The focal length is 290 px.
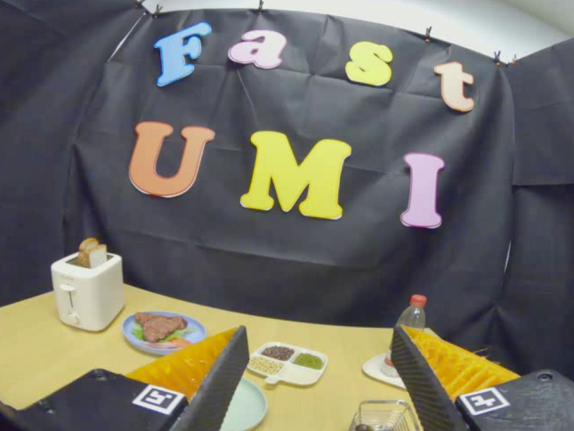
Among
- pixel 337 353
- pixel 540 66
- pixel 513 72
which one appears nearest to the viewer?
pixel 337 353

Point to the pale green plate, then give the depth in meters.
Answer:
[246,408], 0.353 meters

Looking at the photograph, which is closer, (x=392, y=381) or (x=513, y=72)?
(x=392, y=381)

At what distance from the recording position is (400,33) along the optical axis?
0.973m

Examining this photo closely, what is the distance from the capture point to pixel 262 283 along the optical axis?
0.919m

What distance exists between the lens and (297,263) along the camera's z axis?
92.3 centimetres

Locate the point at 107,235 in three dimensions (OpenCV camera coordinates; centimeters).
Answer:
(-65.9, 8.7, 88.8)

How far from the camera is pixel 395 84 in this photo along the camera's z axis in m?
0.963

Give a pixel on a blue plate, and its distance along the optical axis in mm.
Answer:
[164, 332], 541 mm

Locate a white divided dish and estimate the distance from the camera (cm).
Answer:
(287, 363), 51.7 cm

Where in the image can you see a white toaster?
(87, 289)

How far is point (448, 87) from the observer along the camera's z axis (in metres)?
0.935

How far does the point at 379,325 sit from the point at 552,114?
113.5cm

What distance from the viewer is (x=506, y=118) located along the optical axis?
0.857 m

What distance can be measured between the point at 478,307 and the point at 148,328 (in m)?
1.048

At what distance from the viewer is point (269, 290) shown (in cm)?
91.8

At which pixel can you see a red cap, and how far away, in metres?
(419, 299), 0.488 metres

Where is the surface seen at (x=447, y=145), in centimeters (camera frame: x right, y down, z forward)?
(58.9, -30.0, 92.0)

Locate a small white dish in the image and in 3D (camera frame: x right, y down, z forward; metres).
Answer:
[376, 368], at (0.175, 0.376, 0.506)

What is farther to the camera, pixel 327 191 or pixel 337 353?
pixel 327 191

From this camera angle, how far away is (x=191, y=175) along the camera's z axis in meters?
0.926

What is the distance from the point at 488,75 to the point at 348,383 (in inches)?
56.04

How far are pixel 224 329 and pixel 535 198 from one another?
1.115 meters
